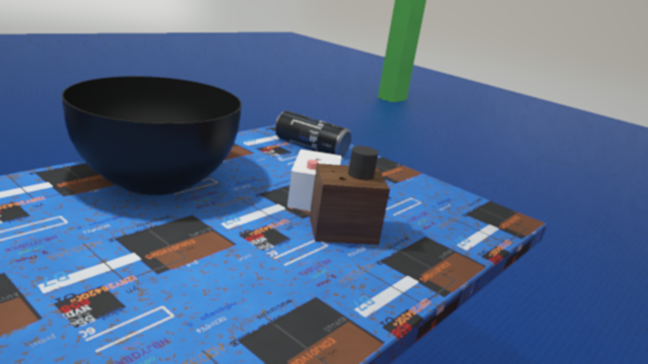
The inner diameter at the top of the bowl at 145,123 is 0.22 m.
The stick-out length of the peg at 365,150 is 0.03 m.
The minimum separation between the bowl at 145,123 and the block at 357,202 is 0.12 m.
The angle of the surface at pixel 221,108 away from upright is 6 deg.
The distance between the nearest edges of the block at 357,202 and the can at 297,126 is 0.21 m.
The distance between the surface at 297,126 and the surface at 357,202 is 0.33 m.
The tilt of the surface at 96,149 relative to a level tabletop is 78 deg.
